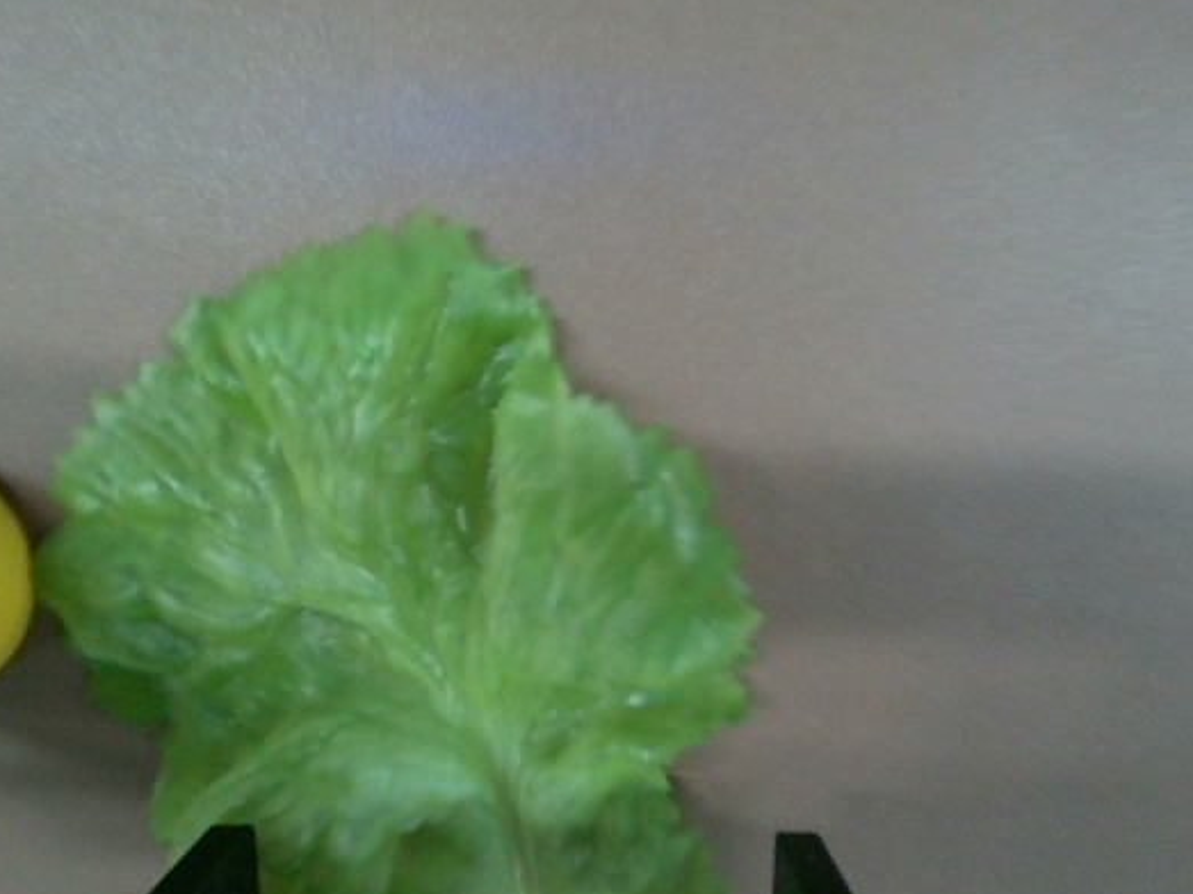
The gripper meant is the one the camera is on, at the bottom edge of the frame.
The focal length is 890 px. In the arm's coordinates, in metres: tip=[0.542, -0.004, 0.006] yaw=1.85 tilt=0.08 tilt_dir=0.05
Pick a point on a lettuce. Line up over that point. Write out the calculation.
Lettuce: pixel (420, 612)
Spot straight below the gripper: (522, 851)
Error right in the picture: about -0.015 m
Error up in the picture: about 0.048 m
Picture right, in the arm's axes = (cos(yaw), sin(yaw)) = (cos(1.85), sin(1.85)) = (-0.276, 0.961)
Picture up, in the arm's axes = (-sin(yaw), cos(yaw)) = (-0.961, -0.276)
Move = error right * picture right + error up * picture up = -0.015 * (-0.276, 0.961) + 0.048 * (-0.961, -0.276) = (-0.042, -0.028) m
Goal = tip + move = (0.542, -0.004) + (-0.042, -0.028) = (0.500, -0.032) m
Distance to move = sqrt((-0.042)^2 + (-0.028)^2) = 0.050 m
Lined up before the move (within 0.02 m)? 0.050 >= 0.02, so no
